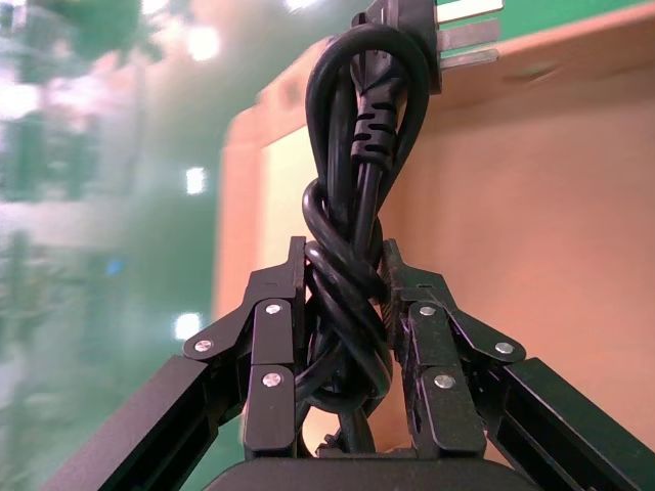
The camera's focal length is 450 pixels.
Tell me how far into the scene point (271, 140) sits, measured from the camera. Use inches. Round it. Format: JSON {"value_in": 15}
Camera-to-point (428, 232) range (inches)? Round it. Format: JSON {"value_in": 11}
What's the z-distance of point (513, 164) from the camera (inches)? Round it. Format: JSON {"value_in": 10}
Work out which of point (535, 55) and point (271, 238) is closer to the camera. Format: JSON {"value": "point (535, 55)"}
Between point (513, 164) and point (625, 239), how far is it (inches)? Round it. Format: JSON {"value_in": 3}
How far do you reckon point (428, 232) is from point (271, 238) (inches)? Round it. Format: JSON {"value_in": 6}
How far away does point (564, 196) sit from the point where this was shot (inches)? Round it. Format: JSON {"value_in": 10}
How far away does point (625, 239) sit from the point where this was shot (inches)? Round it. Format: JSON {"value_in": 9}
